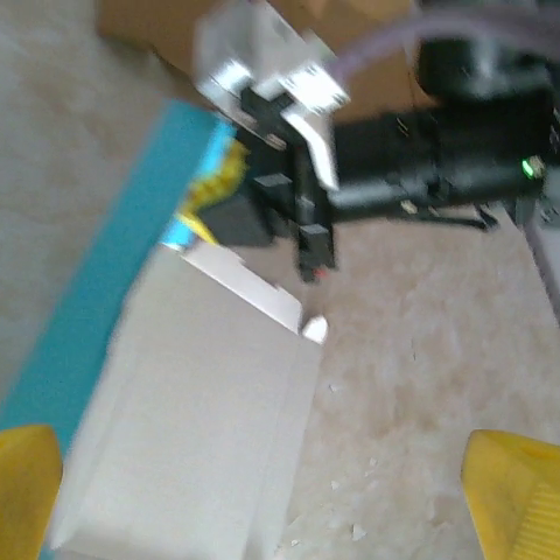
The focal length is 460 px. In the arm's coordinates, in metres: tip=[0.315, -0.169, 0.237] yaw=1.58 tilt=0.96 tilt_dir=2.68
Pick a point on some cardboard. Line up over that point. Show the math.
Cardboard: at (160, 26)
Spot straight below the gripper: (51, 453)
Error right in the picture ≈ 0.030 m
Error up in the picture ≈ 0.354 m
Picture right, in the arm's axes = (cos(yaw), sin(yaw)) = (cos(1.58), sin(1.58)) = (-0.009, 1.000)
Picture up, in the arm's axes = (-sin(yaw), cos(yaw)) = (-1.000, -0.009)
Move = error right × picture right + error up × picture up = 0.030 × (-0.009, 1.000) + 0.354 × (-1.000, -0.009) = (-0.354, 0.027) m
Target = tip + move = (0.315, -0.169) + (-0.354, 0.027) = (-0.039, -0.142) m
Distance to move = √((-0.354)² + 0.027²) = 0.355 m
Lined up already (within 0.02 m)? 0.355 ≥ 0.02, so no
